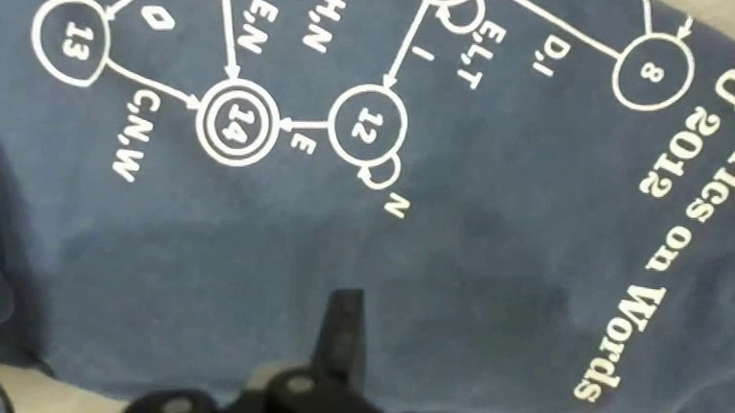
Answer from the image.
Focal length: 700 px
What is the depth value of the spot at pixel (x=405, y=237)?
1: 26cm
2: 12cm
Answer: 1
is the spot at pixel (x=662, y=354) closer than 60cm to the camera
1: Yes
2: No
Answer: 1
Say whether the spot at pixel (x=26, y=375) sits closer to the lens than the spot at pixel (x=686, y=108) does.
1: Yes
2: No
Answer: 2
What's the 3D distance the spot at pixel (x=662, y=354) to the spot at pixel (x=405, y=237)?
1: 12cm
2: 18cm
3: 9cm
4: 6cm
Answer: 1
What's the distance from my viewpoint to the spot at pixel (x=611, y=109)?
1: 24cm
2: 38cm
Answer: 1
